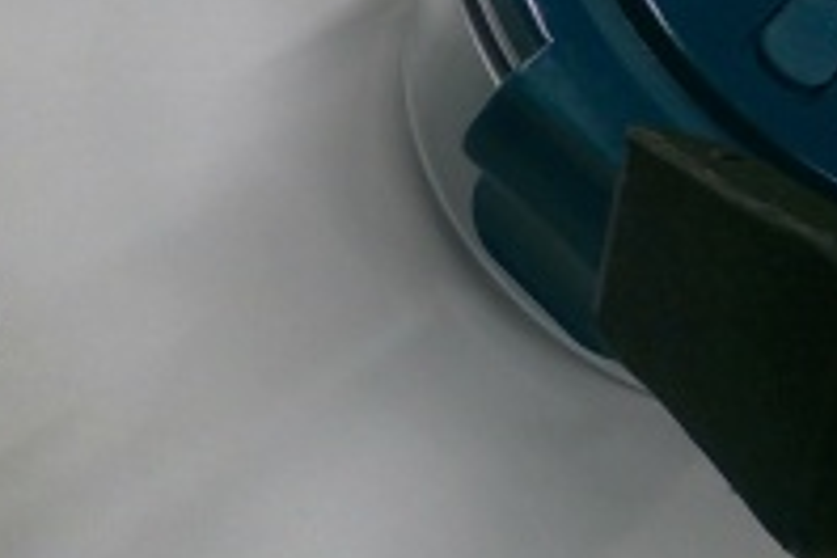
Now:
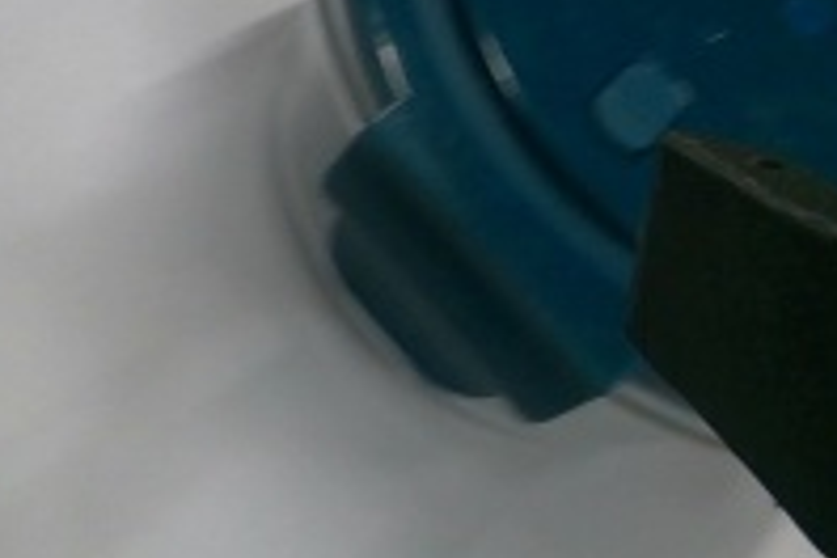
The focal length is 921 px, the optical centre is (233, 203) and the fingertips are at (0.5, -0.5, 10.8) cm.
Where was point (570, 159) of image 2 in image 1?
[737, 99]
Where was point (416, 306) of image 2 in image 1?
[576, 269]
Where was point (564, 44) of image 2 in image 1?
out of view
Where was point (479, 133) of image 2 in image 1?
[634, 76]
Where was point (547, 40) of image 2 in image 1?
out of view
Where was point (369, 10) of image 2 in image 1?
out of view
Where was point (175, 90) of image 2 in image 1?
[294, 63]
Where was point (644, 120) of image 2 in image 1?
[821, 52]
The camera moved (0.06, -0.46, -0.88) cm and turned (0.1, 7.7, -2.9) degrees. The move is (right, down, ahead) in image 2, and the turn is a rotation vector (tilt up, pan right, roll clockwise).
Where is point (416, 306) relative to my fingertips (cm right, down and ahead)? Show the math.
In image 1: (576, 269)
Lens distortion: small
Without the rotation = (576, 269) rotated by (-0.1, -7.7, 2.9) degrees = (437, 282)
Shift in y = 282 − 306 = -24 px
Pixels from centre = 282 − 203 = 79 px
Depth = (focal length × move down − pixels from centre × move ahead) ÷ shift = (921 × (-0.46) − 79 × (-0.88)) ÷ (-24) = (-423.66 − (-69.52)) ÷ (-24) = -354.14 ÷ (-24) = 14.8 cm
Right of the camera = (x − centre x) × depth ÷ focal length = (416 − 233) × 14.8 ÷ 921 = 2.9 cm
Down from the camera = (y − centre y) × depth ÷ focal length = (306 − 203) × 14.8 ÷ 921 = 1.7 cm
Offset = (right, down, depth) − fingertips = (2.9, 1.7, 14.8) − (0.5, -0.5, 10.8) = (2.4, 2.2, 4.0) cm
Between the fingers? no
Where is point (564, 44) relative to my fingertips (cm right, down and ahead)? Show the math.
In image 1: out of view, so can't triangulate
Estimated depth ≈ 15.5 cm
Right of the camera = (x − centre x) × depth ÷ focal length = (564 − 233) × 15.5 ÷ 921 = 5.6 cm
Down from the camera = (y − centre y) × depth ÷ focal length = (44 − 203) × 15.5 ÷ 921 = -2.7 cm
Offset = (right, down, depth) − fingertips = (5.6, -2.7, 15.5) − (0.5, -0.5, 10.8) = (5.1, -2.2, 4.7) cm
Between the fingers? no
